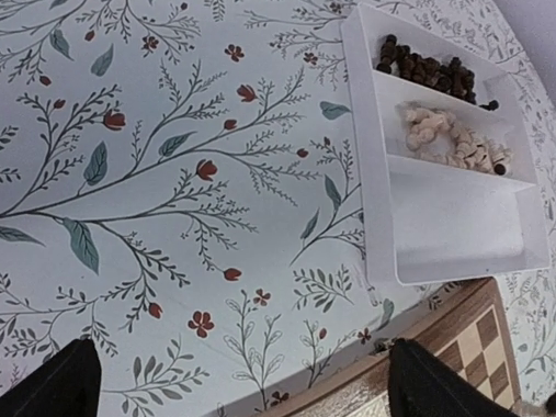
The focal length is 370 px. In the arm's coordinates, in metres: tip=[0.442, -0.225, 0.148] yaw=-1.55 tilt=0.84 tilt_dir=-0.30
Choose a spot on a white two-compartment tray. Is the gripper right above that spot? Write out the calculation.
White two-compartment tray: pixel (441, 223)
Going straight down, the gripper lands at: (168, 328)
Offset right in the picture ≈ 0.250 m
Offset up in the picture ≈ 0.083 m
Picture right, in the arm's axes = (cos(yaw), sin(yaw)) = (cos(-1.55), sin(-1.55)) = (0.021, -1.000)
Picture up, in the arm's axes = (-sin(yaw), cos(yaw)) = (1.000, 0.021)
Move = offset right × picture right + offset up × picture up = 0.250 × (0.021, -1.000) + 0.083 × (1.000, 0.021) = (0.088, -0.248) m
New position = tip + move = (0.442, -0.225) + (0.088, -0.248) = (0.530, -0.473) m
Length of the move = √(0.088² + (-0.248)²) = 0.263 m
Lined up (within 0.02 m)? 0.263 ≥ 0.02, so no
